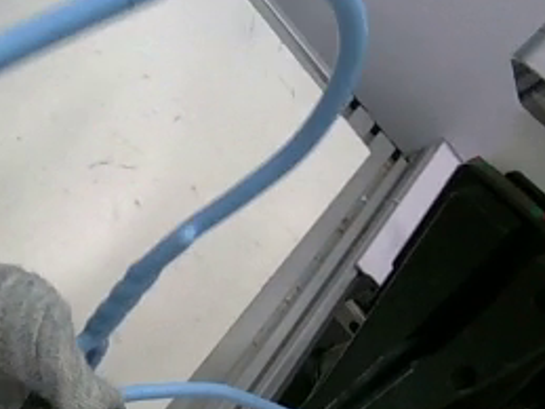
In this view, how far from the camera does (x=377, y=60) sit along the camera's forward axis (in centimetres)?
77.4

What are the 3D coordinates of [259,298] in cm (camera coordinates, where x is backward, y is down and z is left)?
(-59.7, 6.7, 0.9)

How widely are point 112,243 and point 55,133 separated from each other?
81 mm

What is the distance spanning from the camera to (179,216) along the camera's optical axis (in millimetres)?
576

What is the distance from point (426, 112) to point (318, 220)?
6.99 inches

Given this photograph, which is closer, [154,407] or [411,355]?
[411,355]

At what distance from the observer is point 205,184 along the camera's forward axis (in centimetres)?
60.3

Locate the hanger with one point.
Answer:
(350,30)

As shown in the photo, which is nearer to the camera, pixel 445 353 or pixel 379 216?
pixel 445 353

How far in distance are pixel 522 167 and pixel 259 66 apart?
0.43 m

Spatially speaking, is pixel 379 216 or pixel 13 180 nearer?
pixel 13 180

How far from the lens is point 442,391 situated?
0.876 ft

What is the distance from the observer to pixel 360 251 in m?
0.68

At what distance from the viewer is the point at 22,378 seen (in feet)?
0.43

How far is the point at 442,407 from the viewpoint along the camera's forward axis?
0.28m

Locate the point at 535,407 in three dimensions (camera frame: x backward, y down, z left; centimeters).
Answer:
(-29.0, 6.9, -8.7)

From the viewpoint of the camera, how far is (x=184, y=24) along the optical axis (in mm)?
652

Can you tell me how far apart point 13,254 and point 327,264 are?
0.26 metres
